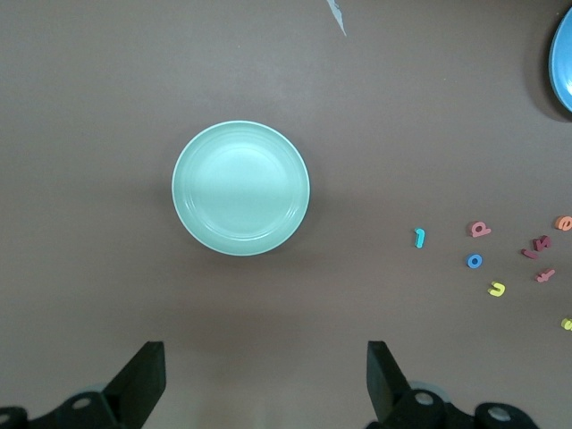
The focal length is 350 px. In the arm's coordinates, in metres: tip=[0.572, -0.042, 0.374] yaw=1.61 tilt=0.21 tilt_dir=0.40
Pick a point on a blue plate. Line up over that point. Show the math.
Blue plate: at (241, 182)
Where the gripper would land: (263, 191)
Offset right in the image ≈ -0.031 m
Offset up in the image ≈ 0.014 m
Image right, in the arm's axes = (cos(yaw), sin(yaw)) = (cos(1.61), sin(1.61)) = (-0.039, 0.999)
Image up, in the arm's axes = (-sin(yaw), cos(yaw)) = (-0.999, -0.039)
Move = offset right * image right + offset up * image up = -0.031 * (-0.039, 0.999) + 0.014 * (-0.999, -0.039) = (-0.013, -0.032) m
New position = tip + move = (0.572, -0.042) + (-0.013, -0.032) = (0.559, -0.074) m
Length of the move = sqrt((-0.013)^2 + (-0.032)^2) = 0.035 m
Lined up to begin with (within 0.02 m)? 0.035 >= 0.02, so no
